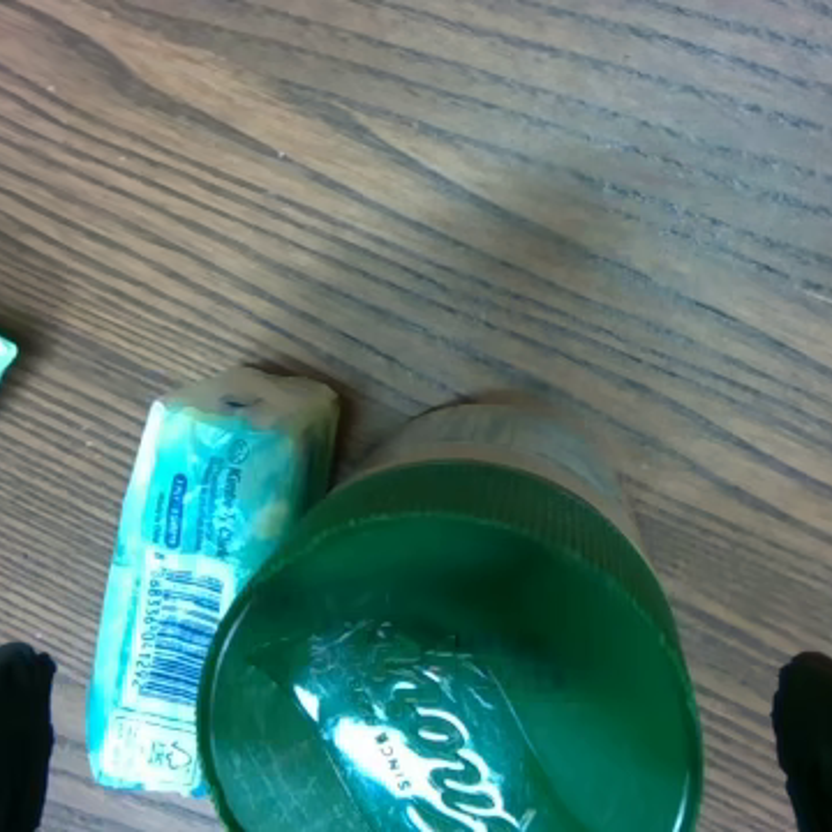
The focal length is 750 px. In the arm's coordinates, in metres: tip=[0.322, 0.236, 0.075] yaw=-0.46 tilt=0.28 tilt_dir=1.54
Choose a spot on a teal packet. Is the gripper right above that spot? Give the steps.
Teal packet: pixel (229, 477)
Going straight down, the gripper lands at: (429, 687)
Error right in the picture ~ -0.039 m
Error up in the picture ~ 0.018 m
Picture right, in the arm's axes = (cos(yaw), sin(yaw)) = (cos(-0.46), sin(-0.46)) = (0.896, -0.444)
Picture up, in the arm's axes = (-sin(yaw), cos(yaw)) = (0.444, 0.896)
Move = error right * picture right + error up * picture up = -0.039 * (0.896, -0.444) + 0.018 * (0.444, 0.896) = (-0.027, 0.033) m
New position = tip + move = (0.322, 0.236) + (-0.027, 0.033) = (0.295, 0.269) m
Distance to move = sqrt((-0.027)**2 + 0.033**2) = 0.043 m
Lined up (within 0.02 m)? 0.043 >= 0.02, so no
